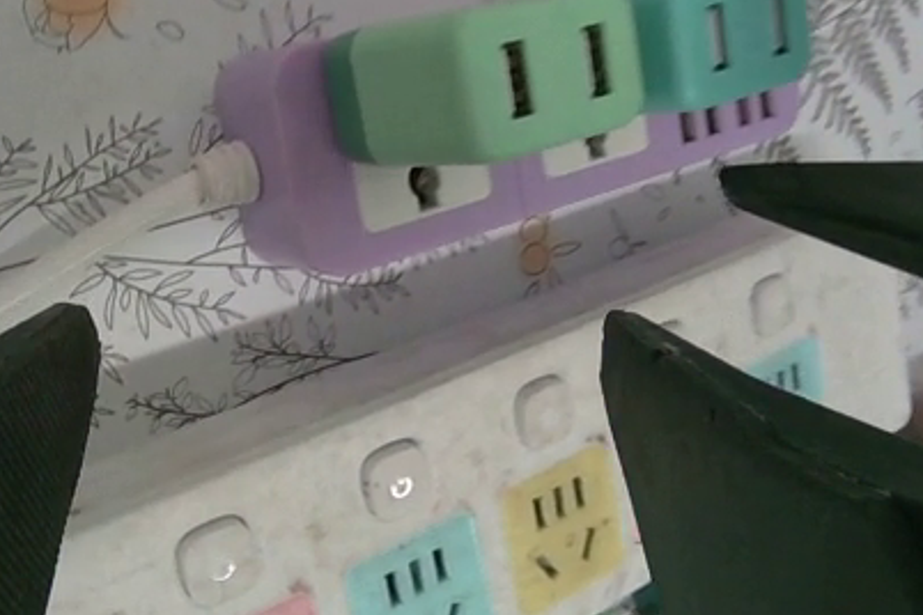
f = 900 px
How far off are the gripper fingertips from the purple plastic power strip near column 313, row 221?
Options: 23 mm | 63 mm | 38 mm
38 mm
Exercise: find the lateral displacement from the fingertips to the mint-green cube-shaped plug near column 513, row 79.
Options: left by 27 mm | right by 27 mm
right by 27 mm
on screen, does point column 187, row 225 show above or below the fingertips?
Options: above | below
above
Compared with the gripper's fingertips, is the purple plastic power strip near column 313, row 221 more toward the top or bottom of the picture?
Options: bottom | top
top
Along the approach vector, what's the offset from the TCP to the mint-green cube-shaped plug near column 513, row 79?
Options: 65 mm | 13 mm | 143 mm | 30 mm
30 mm
